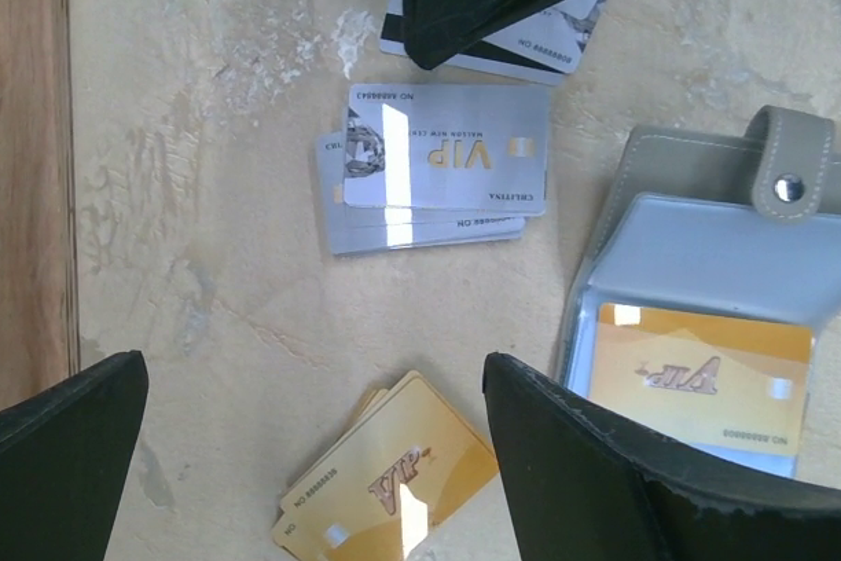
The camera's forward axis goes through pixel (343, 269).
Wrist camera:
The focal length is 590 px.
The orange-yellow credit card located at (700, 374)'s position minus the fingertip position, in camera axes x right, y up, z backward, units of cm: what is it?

[15.8, -2.0, -9.8]

